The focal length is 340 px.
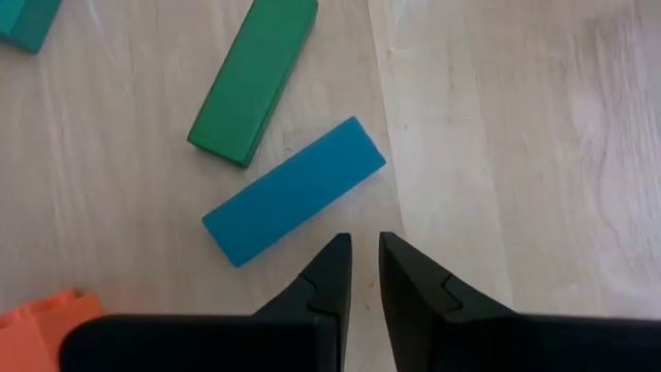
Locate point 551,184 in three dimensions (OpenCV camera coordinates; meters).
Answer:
(0.104, -0.002, 0.159)

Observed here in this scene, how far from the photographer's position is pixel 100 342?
1.46 inches

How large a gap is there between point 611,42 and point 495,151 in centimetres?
8.8

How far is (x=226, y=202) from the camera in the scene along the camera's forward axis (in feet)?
0.412

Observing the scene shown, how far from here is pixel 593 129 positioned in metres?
0.164

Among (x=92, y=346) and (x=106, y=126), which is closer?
(x=92, y=346)

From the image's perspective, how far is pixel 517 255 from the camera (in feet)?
0.504

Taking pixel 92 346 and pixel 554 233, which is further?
pixel 554 233

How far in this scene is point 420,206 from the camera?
0.491ft

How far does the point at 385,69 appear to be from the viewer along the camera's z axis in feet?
0.499

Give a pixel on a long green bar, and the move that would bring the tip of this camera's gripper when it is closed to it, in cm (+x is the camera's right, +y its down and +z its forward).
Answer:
(254, 80), offset (-4.1, -6.1, 2.2)

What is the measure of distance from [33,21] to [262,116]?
0.309 ft

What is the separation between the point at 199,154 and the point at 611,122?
197 mm

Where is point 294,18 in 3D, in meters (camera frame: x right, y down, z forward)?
(-0.015, -0.069, 0.135)

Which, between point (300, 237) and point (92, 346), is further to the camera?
point (300, 237)

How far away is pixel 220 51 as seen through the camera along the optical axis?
0.143m

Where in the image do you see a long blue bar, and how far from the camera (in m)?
(295, 191), 0.130 m

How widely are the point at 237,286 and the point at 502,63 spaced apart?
15.8 cm

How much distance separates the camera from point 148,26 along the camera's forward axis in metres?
0.140
